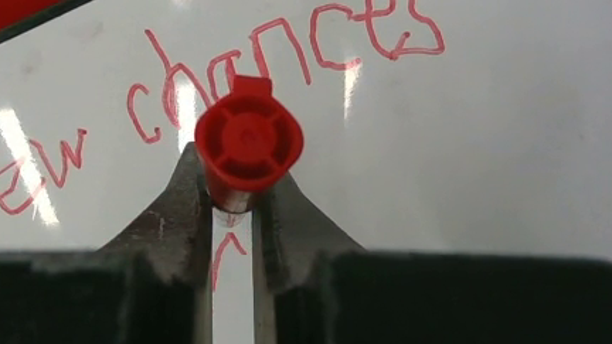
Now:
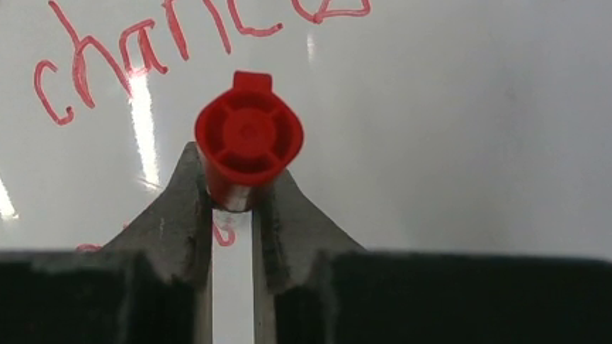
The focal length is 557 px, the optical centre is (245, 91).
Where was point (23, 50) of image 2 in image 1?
[119, 73]
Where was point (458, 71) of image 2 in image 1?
[527, 109]
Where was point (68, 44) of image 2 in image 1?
[160, 70]
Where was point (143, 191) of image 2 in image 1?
hidden
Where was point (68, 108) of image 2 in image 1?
[156, 128]
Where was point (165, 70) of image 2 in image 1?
hidden
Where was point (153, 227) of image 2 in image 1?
on the gripper
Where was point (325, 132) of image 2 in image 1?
[395, 161]
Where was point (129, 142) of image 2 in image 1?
hidden
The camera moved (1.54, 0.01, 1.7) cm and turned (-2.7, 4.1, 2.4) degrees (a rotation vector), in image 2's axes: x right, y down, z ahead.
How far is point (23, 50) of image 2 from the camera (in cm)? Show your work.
In image 1: (119, 73)
Lens distortion: small
Without the rotation = (119, 73) rotated by (2.7, -4.1, -2.4) degrees = (75, 52)
Disparity in x = 75 - 23 = 52 px
Pixels from centre = 75 - 245 = -170 px
Depth = (focal length * move right - pixels from centre * move ahead) / disparity = (557 * 1.54 - (-170) * 1.7) / 52 = (857.78 - (-289)) / 52 = 1146.78 / 52 = 22.1 cm
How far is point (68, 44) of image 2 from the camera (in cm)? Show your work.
In image 1: (160, 70)
Lens distortion: small
Without the rotation = (160, 70) rotated by (2.7, -4.1, -2.4) degrees = (117, 48)
Disparity in x = 117 - 68 = 49 px
Pixels from centre = 117 - 245 = -128 px
Depth = (focal length * move right - pixels from centre * move ahead) / disparity = (557 * 1.54 - (-128) * 1.7) / 49 = (857.78 - (-217.6)) / 49 = 1075.38 / 49 = 21.9 cm
